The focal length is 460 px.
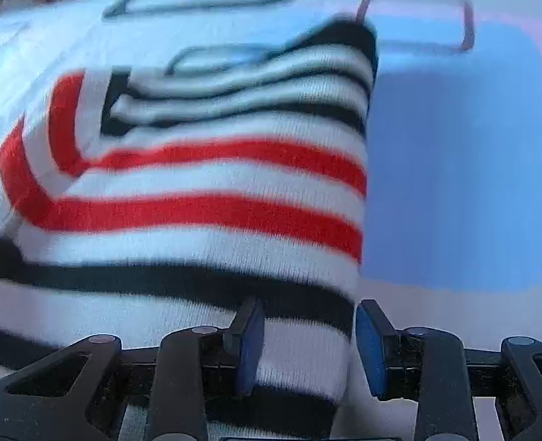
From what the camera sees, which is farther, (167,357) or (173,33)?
(173,33)

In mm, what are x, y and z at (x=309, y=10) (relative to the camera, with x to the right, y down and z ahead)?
(35, -200, 416)

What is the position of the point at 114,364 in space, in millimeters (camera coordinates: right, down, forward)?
(-31, 28, 84)

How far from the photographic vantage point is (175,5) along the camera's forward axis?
18.91 inches

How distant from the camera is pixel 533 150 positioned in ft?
0.815

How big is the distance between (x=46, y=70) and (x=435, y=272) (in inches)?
16.91

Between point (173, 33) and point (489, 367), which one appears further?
point (173, 33)

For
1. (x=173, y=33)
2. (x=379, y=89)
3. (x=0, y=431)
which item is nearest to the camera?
(x=0, y=431)

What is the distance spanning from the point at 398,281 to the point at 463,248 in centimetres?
3.8

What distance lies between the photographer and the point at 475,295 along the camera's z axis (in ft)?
0.650

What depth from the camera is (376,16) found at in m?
0.394

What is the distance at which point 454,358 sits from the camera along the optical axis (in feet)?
0.269

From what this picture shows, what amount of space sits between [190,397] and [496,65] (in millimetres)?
337

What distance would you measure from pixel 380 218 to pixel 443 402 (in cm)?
17.7

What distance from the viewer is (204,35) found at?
419mm

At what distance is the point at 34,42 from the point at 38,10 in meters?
0.136

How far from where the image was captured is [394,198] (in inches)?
9.68

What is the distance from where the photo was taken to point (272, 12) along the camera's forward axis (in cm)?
42.7

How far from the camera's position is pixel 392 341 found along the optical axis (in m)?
0.098

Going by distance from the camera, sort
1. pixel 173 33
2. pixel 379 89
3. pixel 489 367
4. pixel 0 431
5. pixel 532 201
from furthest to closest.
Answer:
pixel 173 33, pixel 379 89, pixel 532 201, pixel 489 367, pixel 0 431

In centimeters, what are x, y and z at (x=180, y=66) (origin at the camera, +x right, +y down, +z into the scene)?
(-8.0, -13.2, 38.6)

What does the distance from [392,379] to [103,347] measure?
60 mm

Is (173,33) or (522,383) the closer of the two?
(522,383)
